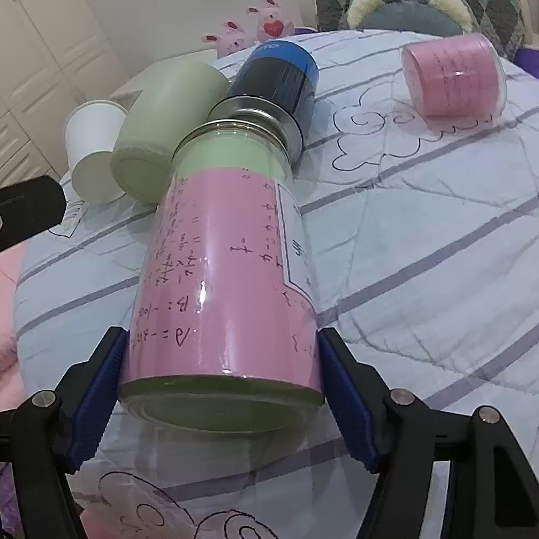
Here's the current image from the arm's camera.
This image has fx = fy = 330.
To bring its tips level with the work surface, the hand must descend 1.6 centimetres.
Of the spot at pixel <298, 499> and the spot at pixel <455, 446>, the spot at pixel <455, 446> is higher.
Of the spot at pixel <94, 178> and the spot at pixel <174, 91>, the spot at pixel <94, 178> is lower.
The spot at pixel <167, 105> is 5.8 centimetres above the work surface.
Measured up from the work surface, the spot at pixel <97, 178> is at 2.7 centimetres.
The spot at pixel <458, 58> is 4.7 centimetres above the work surface.
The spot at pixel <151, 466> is 0.0 centimetres above the work surface.
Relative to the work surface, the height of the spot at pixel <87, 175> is 3.4 centimetres.
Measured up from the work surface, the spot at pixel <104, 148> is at 4.6 centimetres.
